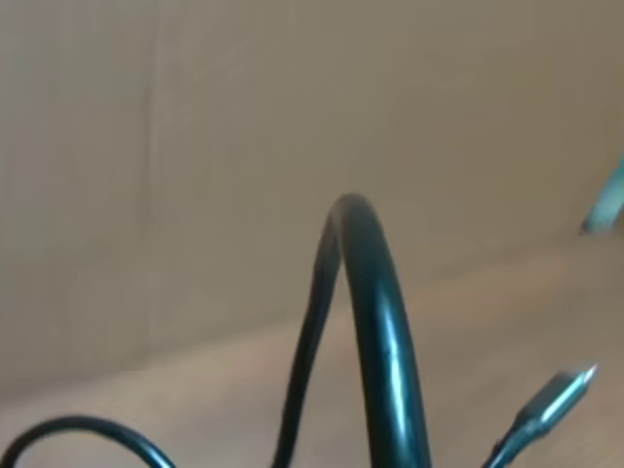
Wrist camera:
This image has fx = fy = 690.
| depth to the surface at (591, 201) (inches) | 39 |
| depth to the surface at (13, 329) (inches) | 24 |
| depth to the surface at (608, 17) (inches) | 29 |
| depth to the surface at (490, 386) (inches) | 30 |
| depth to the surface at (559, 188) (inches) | 36 |
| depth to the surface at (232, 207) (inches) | 26 |
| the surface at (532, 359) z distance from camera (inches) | 32 |
